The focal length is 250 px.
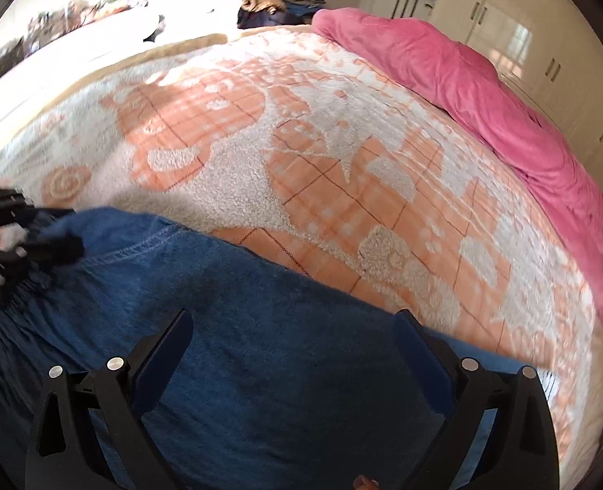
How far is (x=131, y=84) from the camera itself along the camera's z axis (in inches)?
9.50

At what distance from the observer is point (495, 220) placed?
24.9cm

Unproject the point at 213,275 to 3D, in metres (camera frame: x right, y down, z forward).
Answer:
(-0.046, 0.016, 0.125)

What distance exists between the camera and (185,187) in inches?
6.90

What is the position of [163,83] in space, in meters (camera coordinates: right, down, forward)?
(-0.194, -0.230, 0.254)

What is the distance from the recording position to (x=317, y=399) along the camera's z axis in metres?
0.112

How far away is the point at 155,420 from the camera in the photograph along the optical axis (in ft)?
0.276

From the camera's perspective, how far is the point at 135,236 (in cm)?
11.9

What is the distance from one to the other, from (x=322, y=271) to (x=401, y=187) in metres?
0.132

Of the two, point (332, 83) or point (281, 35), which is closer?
point (332, 83)

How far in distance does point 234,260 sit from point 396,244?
0.128m

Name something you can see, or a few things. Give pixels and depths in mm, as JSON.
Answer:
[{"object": "blue denim pants", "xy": [254, 360], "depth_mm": 115}]

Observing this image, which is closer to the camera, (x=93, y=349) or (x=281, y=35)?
(x=93, y=349)

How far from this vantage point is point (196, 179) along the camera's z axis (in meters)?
0.181

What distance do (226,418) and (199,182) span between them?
0.166 metres

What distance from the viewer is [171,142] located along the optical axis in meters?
0.196

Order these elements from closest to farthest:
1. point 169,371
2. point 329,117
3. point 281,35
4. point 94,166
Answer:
point 169,371 → point 94,166 → point 329,117 → point 281,35

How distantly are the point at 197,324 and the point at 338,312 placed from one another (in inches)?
3.12
